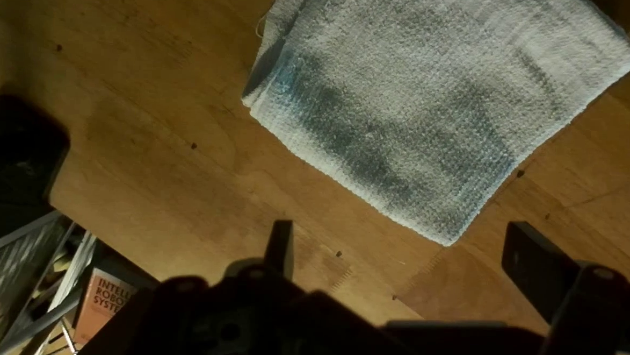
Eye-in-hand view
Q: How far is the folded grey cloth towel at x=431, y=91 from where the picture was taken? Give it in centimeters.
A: 26.9 cm
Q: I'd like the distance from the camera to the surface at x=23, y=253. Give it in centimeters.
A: 134.7 cm
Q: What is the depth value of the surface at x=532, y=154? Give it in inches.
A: 11.5 in
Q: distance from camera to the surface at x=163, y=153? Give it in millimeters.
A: 360 mm
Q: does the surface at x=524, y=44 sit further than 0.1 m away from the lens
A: yep
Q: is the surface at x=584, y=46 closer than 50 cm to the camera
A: yep
